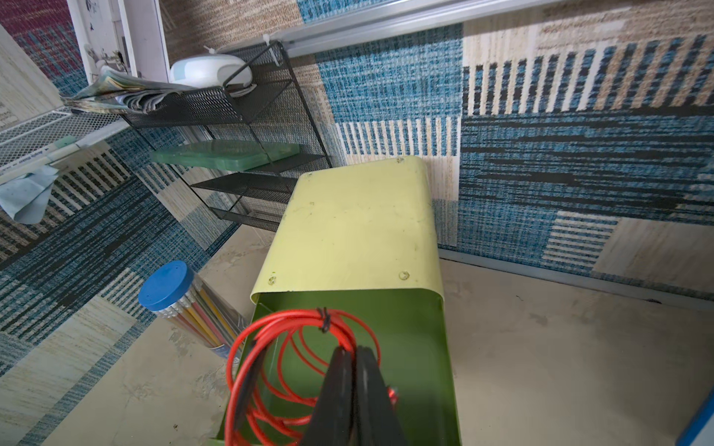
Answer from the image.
distance the spot at x=237, y=239 to the spot at x=330, y=411 (centimeters) ... 73.1
distance the spot at x=512, y=204 to the spot at x=197, y=64 (centimeters) ... 50.4
distance the spot at x=494, y=46 to the spot at x=461, y=125 (centimeters) ... 9.6
the spot at x=494, y=46 z-depth (centimeters) ... 29.1
more remote of the spot at x=461, y=125 and the spot at x=237, y=239 ... spot at x=237, y=239
the spot at x=330, y=411 camera range (centimeters) ... 6.5
the spot at x=512, y=204 z-depth (centimeters) ... 40.8
foreground pick, the spot at x=197, y=64 vs the spot at x=204, y=209 ... spot at x=197, y=64
